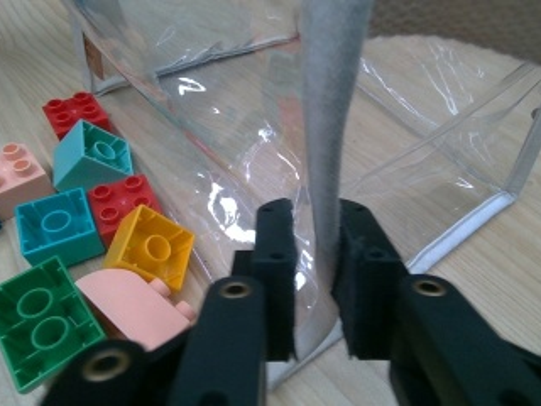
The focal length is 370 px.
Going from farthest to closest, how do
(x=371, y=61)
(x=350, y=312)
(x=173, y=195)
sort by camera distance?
1. (x=371, y=61)
2. (x=173, y=195)
3. (x=350, y=312)

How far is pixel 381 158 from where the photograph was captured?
25.8 cm

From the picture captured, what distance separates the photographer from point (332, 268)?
0.089m

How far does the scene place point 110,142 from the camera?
0.734 feet

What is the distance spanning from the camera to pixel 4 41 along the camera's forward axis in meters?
0.325

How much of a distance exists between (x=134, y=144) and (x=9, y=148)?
6.9 centimetres

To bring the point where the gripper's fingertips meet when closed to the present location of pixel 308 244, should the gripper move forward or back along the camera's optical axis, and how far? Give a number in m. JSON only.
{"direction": "forward", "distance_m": 0.096}

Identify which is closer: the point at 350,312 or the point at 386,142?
the point at 350,312

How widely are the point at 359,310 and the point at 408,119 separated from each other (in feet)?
0.824

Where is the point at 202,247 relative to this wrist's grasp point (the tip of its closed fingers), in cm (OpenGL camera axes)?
(-4.9, -1.8, -8.9)

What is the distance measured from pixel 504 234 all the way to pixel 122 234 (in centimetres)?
21.7

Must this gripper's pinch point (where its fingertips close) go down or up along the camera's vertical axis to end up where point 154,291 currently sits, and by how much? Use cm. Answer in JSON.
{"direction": "down", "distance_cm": 2.9}

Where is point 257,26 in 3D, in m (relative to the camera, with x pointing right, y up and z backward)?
(-0.013, 0.187, -0.390)

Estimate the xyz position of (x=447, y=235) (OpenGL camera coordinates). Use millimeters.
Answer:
(106, -20, -217)

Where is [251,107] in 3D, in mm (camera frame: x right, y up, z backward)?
(-16, 77, -299)

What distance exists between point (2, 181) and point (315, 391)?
0.187 m

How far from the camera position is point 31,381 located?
0.451ft

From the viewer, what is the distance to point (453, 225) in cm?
22.2

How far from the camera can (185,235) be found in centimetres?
18.4

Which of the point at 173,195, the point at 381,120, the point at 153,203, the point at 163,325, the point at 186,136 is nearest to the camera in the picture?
the point at 163,325

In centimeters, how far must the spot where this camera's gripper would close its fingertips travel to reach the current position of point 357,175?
14.4

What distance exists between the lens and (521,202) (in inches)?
9.43

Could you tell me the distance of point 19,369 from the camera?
0.137 meters

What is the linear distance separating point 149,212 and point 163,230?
1.2cm

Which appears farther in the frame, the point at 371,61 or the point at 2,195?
the point at 371,61

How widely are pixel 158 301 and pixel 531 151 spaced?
235mm

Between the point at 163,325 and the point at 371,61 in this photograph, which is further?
the point at 371,61
